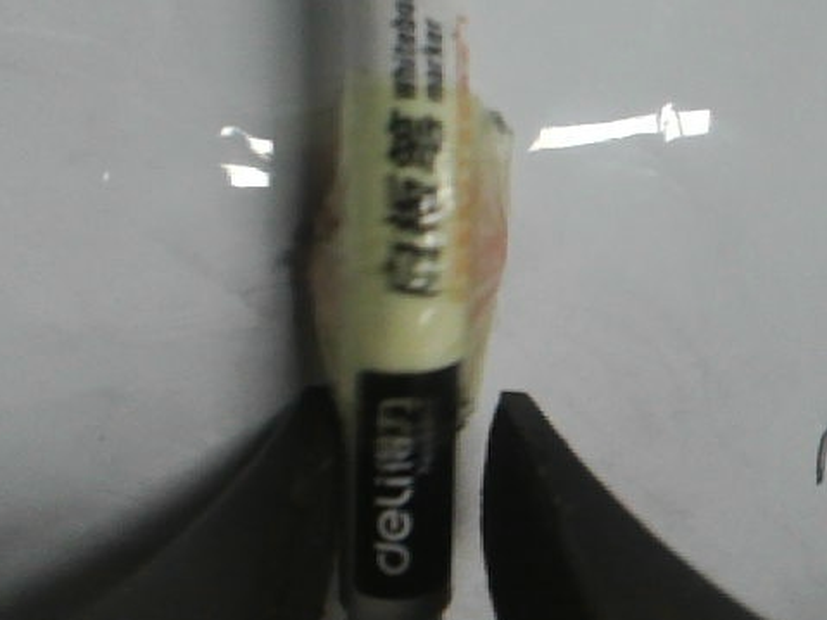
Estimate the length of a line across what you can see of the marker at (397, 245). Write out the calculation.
Actual size ~ 1.8 cm
Endpoints: (321, 245), (470, 245)
Apparent size = 470 - 321 = 149 px
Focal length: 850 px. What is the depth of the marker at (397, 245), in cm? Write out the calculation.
Depth = focal length * actual size / apparent size = 850 * 1.8 / 149 = 10.3 cm
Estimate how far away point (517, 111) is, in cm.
13.5
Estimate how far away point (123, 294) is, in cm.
11.5
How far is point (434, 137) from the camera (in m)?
0.099
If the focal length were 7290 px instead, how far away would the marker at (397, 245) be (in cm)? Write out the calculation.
Depth = focal length * actual size / apparent size = 7290 * 1.8 / 149 = 88.1 cm
